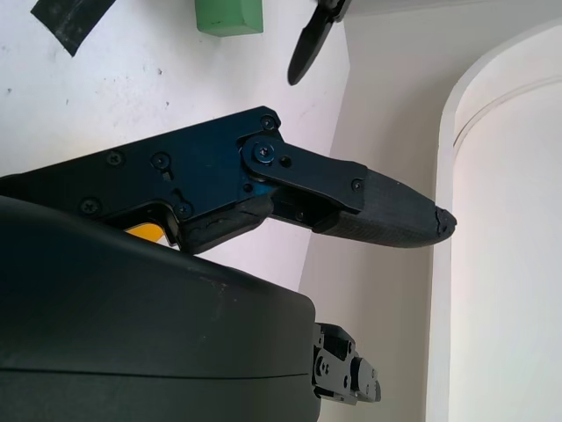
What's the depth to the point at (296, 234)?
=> About 66.9 cm from the camera.
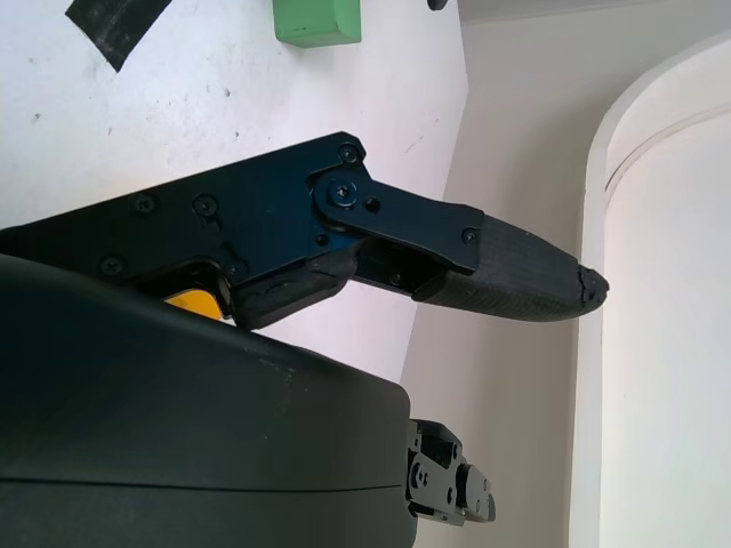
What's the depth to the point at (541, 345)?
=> About 65.3 cm from the camera.
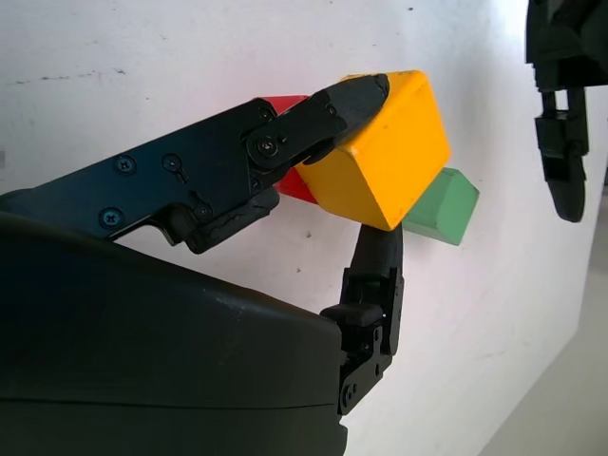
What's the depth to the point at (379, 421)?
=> About 37.8 cm from the camera.
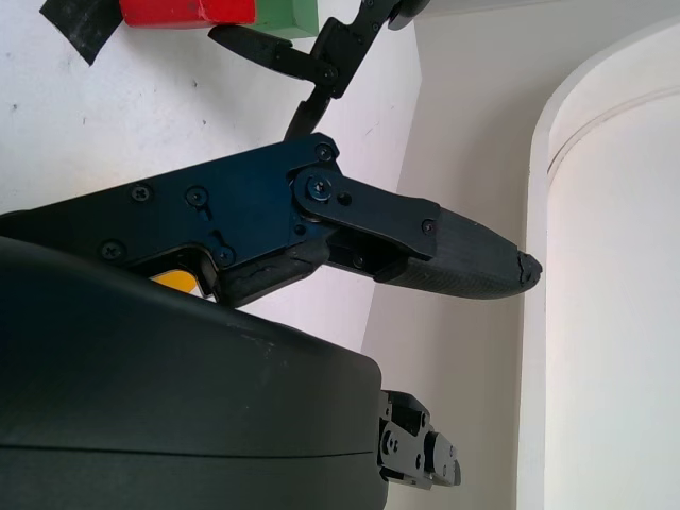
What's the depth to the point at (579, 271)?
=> About 64.8 cm from the camera.
